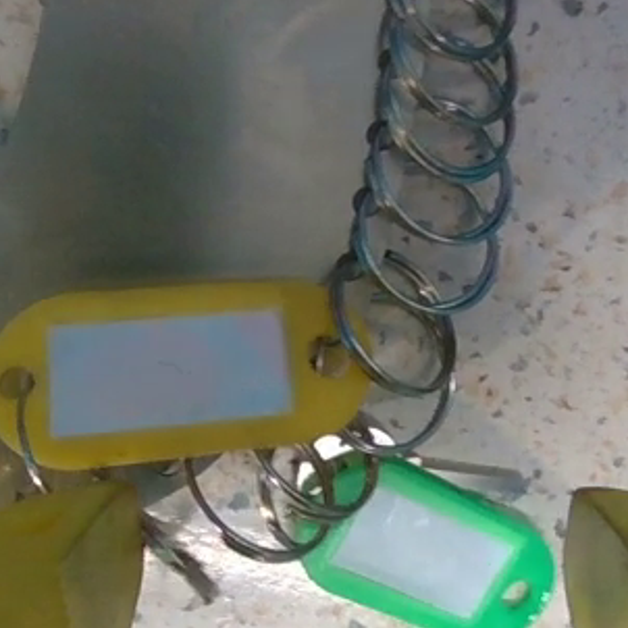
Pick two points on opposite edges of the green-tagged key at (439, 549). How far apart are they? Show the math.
Real size ≈ 2.3 cm
Endpoints: (410, 622), (464, 489)
Size in the image = √((464 − 410)² + (622 − 489)²) = 144 px
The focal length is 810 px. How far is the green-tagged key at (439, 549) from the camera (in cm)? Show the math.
Depth = focal length × real size ÷ size in the image = 810 × 2.3 ÷ 144 = 12.9 cm
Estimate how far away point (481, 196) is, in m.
0.125
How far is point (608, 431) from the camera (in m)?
0.138
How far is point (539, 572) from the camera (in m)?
0.132
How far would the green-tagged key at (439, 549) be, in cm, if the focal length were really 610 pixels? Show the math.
Depth = focal length × real size ÷ size in the image = 610 × 2.3 ÷ 144 = 9.7 cm
